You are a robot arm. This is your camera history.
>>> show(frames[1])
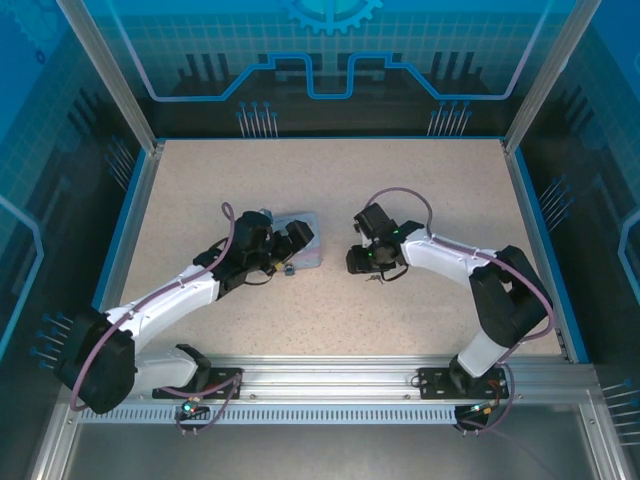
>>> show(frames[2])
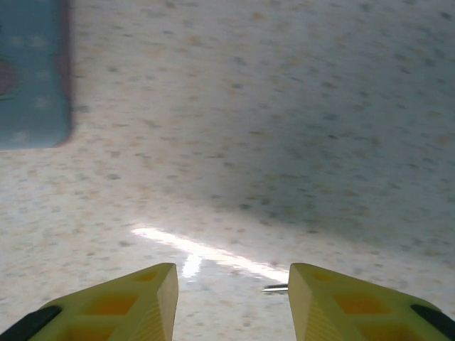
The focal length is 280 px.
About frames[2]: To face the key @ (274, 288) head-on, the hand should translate 21 mm right and 36 mm down.
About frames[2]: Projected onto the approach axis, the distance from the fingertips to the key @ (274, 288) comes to 27 mm.
